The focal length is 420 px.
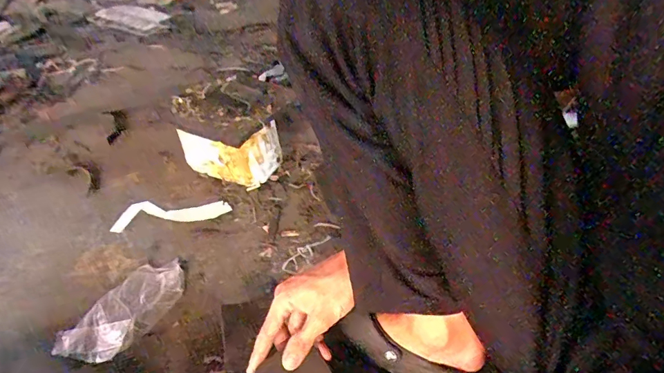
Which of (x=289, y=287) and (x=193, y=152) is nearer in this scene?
(x=289, y=287)

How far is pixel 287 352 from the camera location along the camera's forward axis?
1.492 ft

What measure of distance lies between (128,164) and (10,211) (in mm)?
201

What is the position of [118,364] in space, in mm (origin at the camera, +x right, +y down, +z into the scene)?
(-279, 232, 541)

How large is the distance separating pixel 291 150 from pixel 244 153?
13.0cm

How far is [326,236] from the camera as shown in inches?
28.97

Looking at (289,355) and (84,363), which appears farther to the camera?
(84,363)

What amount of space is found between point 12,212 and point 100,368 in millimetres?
353

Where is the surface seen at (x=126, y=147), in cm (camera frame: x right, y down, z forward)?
(-37.7, -7.1, 76.9)

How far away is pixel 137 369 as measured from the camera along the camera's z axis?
0.528 meters

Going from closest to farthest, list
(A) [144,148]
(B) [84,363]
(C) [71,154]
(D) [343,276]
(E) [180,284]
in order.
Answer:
1. (D) [343,276]
2. (B) [84,363]
3. (E) [180,284]
4. (C) [71,154]
5. (A) [144,148]

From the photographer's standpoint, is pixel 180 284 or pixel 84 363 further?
pixel 180 284

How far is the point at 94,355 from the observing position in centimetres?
55.0

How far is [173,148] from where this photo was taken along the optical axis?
0.823 m

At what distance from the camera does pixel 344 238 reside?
2.389 ft

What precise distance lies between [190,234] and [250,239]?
0.340ft

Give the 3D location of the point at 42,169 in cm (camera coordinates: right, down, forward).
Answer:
(-49.9, -2.9, 72.3)

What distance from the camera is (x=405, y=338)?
47.5 cm

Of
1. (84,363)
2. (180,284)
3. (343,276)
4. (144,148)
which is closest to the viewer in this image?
(343,276)

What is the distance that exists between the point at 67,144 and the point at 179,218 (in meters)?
0.217

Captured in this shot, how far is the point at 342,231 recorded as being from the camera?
739mm

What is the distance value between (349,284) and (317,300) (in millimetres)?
38

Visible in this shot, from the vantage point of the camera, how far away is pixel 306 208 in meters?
0.786
